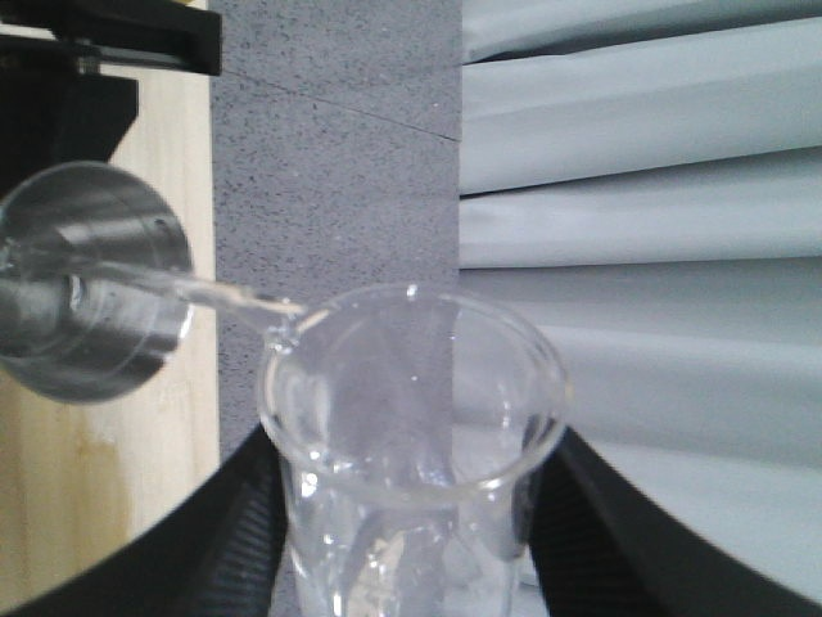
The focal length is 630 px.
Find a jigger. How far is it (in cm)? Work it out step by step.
Pixel: (91, 296)
Endpoints: (96, 162), (96, 401)
Apparent size = 401 - 162 = 239 px
Actual size ≈ 4.8 cm
Distance from the camera = focal length × actual size / apparent size = 630 × 4.8 / 239 = 12.7 cm
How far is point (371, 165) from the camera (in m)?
0.466
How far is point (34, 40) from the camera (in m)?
0.138
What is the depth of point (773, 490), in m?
0.502
